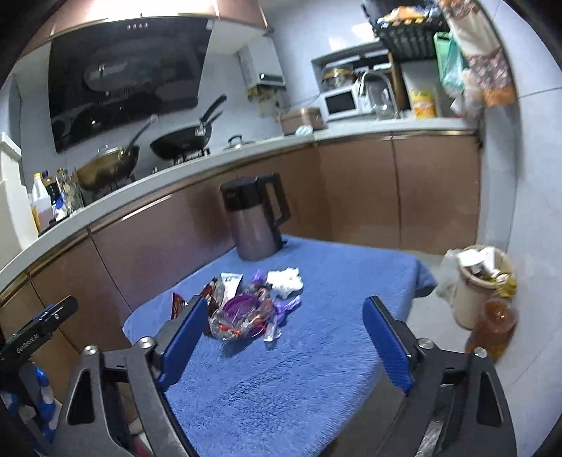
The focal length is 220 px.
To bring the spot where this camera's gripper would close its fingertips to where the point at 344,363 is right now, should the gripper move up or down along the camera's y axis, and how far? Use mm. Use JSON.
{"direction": "down", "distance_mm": 149}

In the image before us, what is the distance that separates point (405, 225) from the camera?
1034 millimetres

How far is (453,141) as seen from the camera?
2.244 ft

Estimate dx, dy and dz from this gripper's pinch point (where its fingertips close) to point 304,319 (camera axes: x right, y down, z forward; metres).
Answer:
(0.035, 0.113, 0.254)

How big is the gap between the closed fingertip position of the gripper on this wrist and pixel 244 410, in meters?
0.233

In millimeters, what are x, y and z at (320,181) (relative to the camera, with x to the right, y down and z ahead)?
(210, -339, 1249)

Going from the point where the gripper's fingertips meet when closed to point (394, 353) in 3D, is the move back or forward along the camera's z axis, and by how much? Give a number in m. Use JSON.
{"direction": "back", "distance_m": 0.056}

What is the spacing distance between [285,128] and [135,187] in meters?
1.280

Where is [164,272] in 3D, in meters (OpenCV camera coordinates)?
(-0.386, 0.109, 0.610)

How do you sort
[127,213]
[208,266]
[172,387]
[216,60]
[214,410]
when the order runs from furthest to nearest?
[216,60] > [208,266] > [127,213] > [172,387] > [214,410]

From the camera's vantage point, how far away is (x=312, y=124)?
1.396 m

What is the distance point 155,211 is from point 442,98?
1.645 m

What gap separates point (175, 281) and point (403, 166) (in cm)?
109.4

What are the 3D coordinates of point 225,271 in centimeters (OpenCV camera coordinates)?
(-17.0, 9.5, 60.0)

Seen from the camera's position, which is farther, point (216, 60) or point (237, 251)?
point (216, 60)

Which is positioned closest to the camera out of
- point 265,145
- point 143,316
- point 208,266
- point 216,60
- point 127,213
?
point 143,316

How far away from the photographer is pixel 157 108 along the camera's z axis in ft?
2.957

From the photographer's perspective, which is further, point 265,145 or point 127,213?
point 265,145

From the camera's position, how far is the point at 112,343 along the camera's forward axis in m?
0.459

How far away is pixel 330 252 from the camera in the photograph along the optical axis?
0.580 meters

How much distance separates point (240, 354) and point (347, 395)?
0.192 meters

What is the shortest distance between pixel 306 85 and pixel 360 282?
1719 millimetres

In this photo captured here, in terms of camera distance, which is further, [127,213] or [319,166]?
[319,166]

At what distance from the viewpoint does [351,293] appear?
1.370ft

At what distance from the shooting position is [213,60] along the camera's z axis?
1.100 metres

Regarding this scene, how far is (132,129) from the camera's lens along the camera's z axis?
848 mm

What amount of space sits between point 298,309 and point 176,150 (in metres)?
0.863
